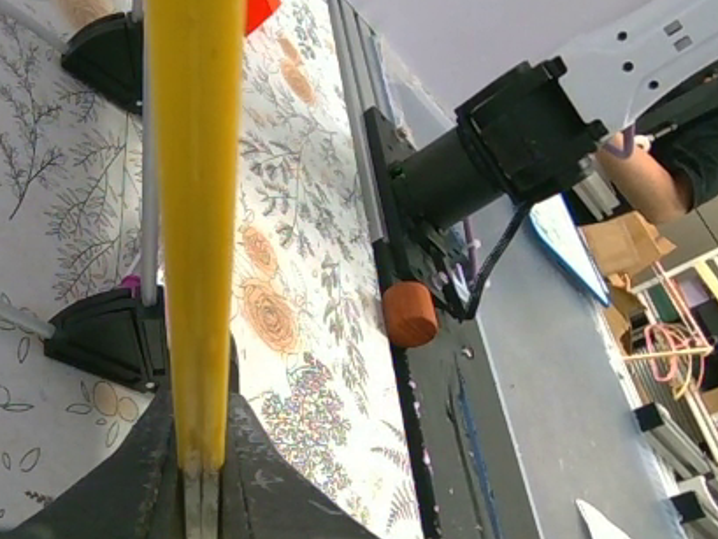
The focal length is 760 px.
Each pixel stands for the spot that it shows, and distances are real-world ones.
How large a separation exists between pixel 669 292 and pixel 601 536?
4.219 m

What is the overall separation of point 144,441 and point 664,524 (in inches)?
30.29

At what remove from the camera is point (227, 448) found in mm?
104

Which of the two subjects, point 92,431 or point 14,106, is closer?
point 92,431

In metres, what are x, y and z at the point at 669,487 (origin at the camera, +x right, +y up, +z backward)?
(0.328, -0.237, -0.876)

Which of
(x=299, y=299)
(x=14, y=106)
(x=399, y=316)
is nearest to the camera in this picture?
(x=14, y=106)

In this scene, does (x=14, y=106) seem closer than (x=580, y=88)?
Yes

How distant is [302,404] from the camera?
1.134ft

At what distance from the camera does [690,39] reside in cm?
48.1

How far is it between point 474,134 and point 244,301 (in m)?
0.272

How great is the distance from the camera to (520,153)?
53.9cm

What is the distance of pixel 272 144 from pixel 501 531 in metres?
0.267

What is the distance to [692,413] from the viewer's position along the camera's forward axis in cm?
435.1

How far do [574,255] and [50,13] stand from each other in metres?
0.841

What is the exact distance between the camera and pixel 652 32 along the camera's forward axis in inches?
19.09

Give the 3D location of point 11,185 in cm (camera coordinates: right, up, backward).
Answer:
(-12.5, 3.1, -25.6)

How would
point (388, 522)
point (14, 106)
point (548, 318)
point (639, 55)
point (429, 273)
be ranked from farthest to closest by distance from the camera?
point (548, 318) > point (429, 273) > point (639, 55) > point (388, 522) > point (14, 106)

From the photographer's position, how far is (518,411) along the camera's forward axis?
58.7 centimetres

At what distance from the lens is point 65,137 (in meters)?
0.297

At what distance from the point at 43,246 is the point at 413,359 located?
0.271m

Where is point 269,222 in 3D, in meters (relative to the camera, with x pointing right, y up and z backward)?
(-0.050, 0.026, -0.412)

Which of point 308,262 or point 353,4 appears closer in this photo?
point 308,262

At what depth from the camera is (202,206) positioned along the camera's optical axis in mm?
61
